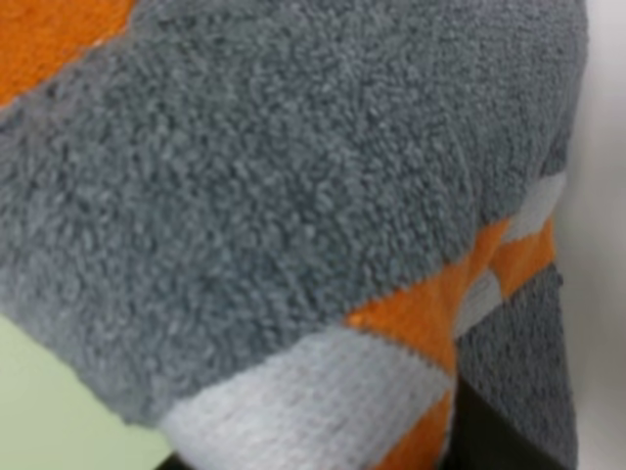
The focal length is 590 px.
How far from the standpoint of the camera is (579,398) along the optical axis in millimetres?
247

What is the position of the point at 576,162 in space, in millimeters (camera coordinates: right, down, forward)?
(103, -28, 235)

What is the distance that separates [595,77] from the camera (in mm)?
231

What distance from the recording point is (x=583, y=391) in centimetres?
24.7

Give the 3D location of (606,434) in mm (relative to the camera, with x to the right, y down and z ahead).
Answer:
(123, 84, 250)

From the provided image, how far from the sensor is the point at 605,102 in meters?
0.234

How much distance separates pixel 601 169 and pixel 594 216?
19 millimetres

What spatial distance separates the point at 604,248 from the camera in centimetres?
24.0

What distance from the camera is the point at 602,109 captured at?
0.234 meters

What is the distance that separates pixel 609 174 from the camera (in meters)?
0.237

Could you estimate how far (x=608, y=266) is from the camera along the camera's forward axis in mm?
241

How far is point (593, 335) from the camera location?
244 millimetres

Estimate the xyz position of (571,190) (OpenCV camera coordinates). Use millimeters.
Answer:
(102, -17, 236)
